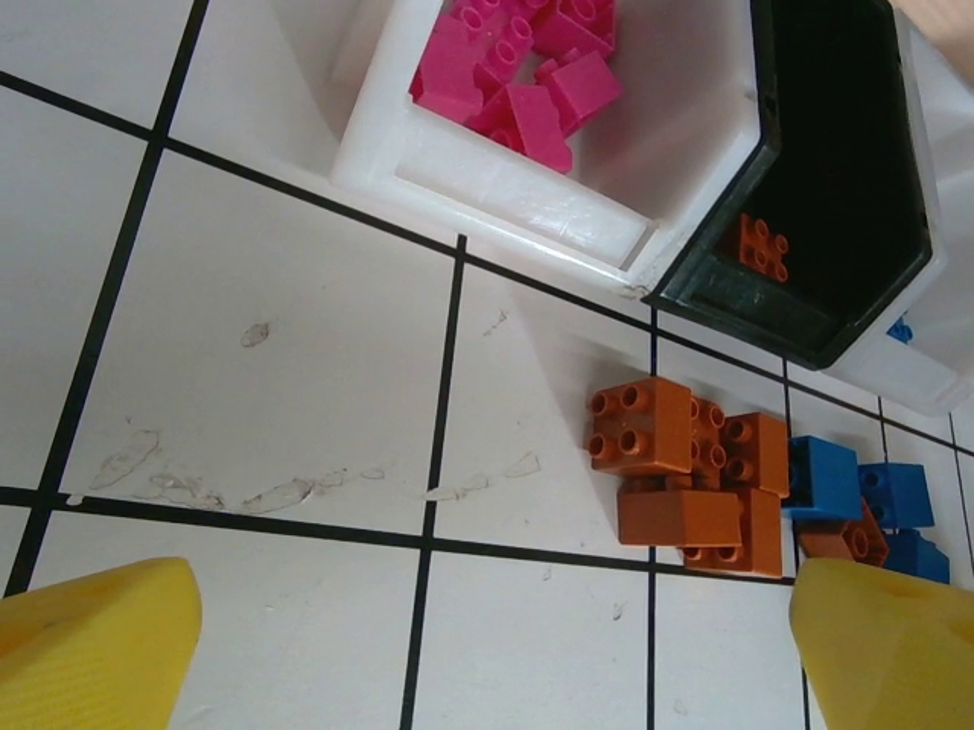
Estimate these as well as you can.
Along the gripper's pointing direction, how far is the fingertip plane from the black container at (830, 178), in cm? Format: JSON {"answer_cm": 23.6}
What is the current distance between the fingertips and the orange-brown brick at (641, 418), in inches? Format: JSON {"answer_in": 5.2}
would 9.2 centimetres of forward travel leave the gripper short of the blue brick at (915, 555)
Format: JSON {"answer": true}
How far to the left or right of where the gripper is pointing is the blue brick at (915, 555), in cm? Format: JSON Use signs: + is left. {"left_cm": -20.8}
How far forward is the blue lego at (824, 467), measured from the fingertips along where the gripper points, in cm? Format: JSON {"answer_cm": 14.6}
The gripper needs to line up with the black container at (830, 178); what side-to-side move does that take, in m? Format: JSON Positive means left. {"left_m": -0.167}
